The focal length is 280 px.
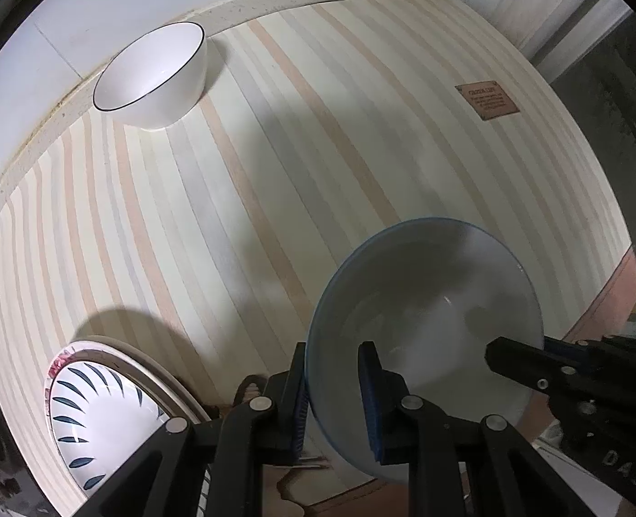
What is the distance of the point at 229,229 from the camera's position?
0.646ft

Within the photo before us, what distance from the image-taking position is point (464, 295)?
13.3 cm

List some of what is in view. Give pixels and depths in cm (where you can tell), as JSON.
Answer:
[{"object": "brown label", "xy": [488, 101], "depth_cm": 22.2}, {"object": "striped tablecloth", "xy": [249, 196], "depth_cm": 20.1}, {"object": "white wall", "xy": [58, 18]}]

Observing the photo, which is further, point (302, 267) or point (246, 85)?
point (246, 85)

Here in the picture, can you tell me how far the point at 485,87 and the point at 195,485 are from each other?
37.6 cm

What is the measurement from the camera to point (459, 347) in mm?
136

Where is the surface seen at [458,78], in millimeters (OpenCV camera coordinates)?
(144, -197, 225)

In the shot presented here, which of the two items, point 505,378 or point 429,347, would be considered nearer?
point 505,378

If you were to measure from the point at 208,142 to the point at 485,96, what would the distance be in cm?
28.1

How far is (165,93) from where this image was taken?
6.30 inches

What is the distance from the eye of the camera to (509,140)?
8.47 inches

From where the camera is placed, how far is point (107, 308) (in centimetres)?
18.7

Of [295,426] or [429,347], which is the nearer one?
[295,426]

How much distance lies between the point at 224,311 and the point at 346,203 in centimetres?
11.7

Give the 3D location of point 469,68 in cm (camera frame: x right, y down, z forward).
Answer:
(16.7, -22.2, 22.9)

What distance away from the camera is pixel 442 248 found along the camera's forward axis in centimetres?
12.4

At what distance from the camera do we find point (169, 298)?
0.620 ft

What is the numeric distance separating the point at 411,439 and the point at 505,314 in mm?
95
